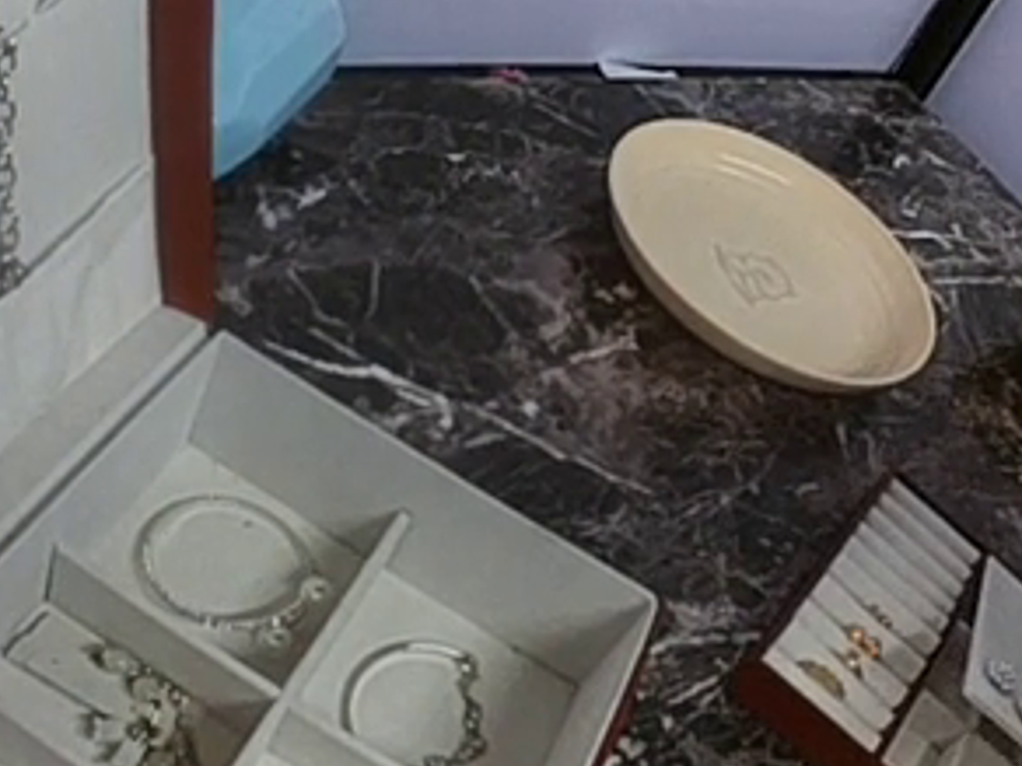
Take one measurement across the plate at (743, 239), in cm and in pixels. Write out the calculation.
Physical size: about 19.5 cm
Opposite edges: (613, 157), (922, 363)
Size in pixels = sqrt((922 - 613)^2 + (363 - 157)^2) = 371 px
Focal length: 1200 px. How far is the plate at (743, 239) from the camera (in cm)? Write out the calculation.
Distance from the camera = focal length * physical size / size in pixels = 1200 * 19.5 / 371 = 63.1 cm
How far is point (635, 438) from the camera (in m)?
0.509
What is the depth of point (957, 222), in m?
0.795
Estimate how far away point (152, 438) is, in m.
0.370
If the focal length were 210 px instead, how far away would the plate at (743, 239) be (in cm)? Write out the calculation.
Distance from the camera = focal length * physical size / size in pixels = 210 * 19.5 / 371 = 11.0 cm
